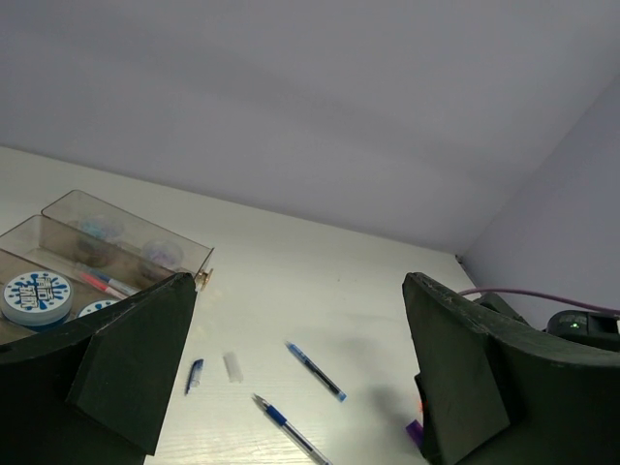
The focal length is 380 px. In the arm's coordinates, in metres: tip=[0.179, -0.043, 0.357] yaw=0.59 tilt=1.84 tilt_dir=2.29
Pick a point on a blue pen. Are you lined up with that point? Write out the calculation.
Blue pen: at (263, 404)
Where the gripper would land if lowered straight down: below the image
Offset right in the image: about 0.093 m
Offset up in the image: about 0.173 m
Image right, in the arm's axes = (cos(yaw), sin(yaw)) = (cos(0.59), sin(0.59)) = (0.831, 0.556)
Image up, in the arm's axes = (-sin(yaw), cos(yaw)) = (-0.556, 0.831)
Move = offset right * image right + offset up * image up = 0.093 * (0.831, 0.556) + 0.173 * (-0.556, 0.831) = (-0.019, 0.195) m
Goal = tip + move = (0.179, -0.043) + (-0.019, 0.195) = (0.160, 0.152) m
Distance to move = sqrt((-0.019)^2 + 0.195^2) = 0.196 m
Lined up (within 0.02 m)? 0.196 >= 0.02, so no
